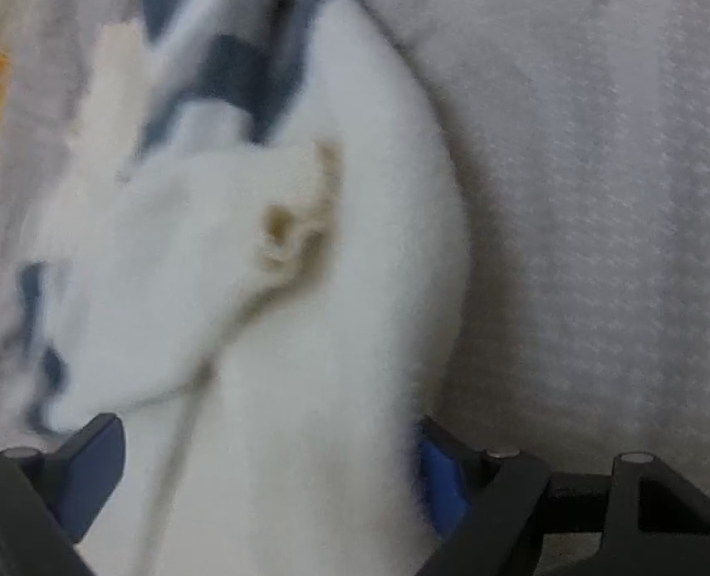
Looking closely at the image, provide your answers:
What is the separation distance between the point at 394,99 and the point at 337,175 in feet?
0.13

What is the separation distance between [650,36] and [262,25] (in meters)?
0.21

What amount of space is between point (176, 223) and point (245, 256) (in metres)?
0.08

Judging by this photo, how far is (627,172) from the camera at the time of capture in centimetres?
17.2

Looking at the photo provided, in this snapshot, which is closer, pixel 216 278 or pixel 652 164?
pixel 652 164

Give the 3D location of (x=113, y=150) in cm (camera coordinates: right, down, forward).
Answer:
(-21.3, -12.4, 50.9)

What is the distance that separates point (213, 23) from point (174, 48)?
63 mm

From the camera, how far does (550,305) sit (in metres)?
0.19

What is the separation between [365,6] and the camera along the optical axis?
0.940 feet

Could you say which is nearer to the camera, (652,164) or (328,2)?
(652,164)

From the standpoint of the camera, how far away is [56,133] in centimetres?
71.4

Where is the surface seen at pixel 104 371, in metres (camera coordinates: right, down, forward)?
(-0.162, 0.055, 0.376)

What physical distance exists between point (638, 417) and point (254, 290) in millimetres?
171

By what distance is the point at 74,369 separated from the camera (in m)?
0.42

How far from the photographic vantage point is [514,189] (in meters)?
0.20

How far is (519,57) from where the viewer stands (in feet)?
0.70

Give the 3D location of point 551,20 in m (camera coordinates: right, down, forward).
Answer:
(0.075, -0.096, 0.203)

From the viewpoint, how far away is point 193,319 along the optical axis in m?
0.30

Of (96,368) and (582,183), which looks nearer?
(582,183)

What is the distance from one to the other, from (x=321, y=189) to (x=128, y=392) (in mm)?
189

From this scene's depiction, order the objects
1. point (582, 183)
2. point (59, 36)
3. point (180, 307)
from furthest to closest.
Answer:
1. point (59, 36)
2. point (180, 307)
3. point (582, 183)

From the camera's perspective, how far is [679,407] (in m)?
0.15

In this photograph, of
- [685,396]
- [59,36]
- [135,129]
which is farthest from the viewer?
[59,36]
